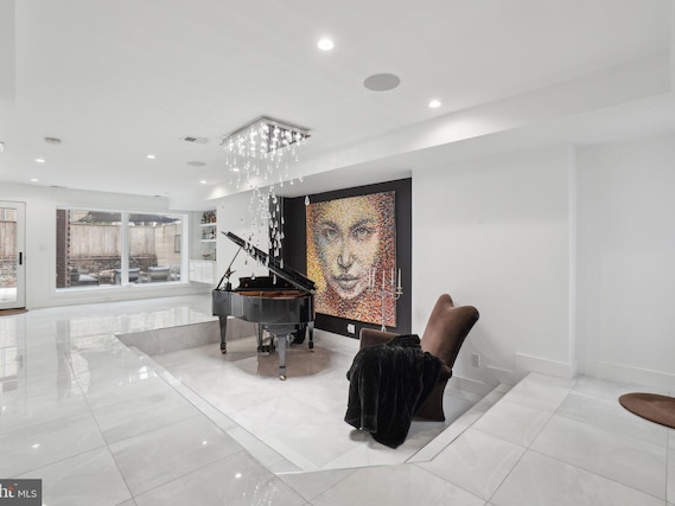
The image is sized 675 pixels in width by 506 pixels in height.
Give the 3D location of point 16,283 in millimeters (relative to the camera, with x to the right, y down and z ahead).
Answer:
(-6532, 628, 7365)

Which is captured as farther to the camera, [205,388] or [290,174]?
[290,174]

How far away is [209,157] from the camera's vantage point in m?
5.17

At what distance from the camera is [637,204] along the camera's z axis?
3275 millimetres

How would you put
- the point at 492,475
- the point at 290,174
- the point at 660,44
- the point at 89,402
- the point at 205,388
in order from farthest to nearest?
1. the point at 290,174
2. the point at 205,388
3. the point at 89,402
4. the point at 660,44
5. the point at 492,475

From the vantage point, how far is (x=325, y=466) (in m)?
2.65

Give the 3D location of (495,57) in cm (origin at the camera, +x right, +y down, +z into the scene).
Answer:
(109, -135, 248)

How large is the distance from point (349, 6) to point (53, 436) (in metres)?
3.17

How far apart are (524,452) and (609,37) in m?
2.62

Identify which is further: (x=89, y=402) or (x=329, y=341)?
(x=329, y=341)

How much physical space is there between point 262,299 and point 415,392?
2.20 meters

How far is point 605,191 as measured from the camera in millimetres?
3440

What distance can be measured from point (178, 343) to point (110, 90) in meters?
3.92

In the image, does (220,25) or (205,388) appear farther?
(205,388)

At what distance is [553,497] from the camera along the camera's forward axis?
1771 millimetres

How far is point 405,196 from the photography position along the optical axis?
507cm

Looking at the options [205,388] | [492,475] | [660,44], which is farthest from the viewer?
[205,388]

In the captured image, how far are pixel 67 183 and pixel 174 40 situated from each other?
6.57 m

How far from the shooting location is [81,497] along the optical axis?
1.74 metres

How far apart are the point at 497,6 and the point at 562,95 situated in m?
1.25

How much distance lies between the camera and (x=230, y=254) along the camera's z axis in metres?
7.75

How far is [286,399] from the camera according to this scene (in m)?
3.89

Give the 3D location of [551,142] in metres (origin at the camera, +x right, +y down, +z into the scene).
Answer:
(2.02, -1.04, 3.41)
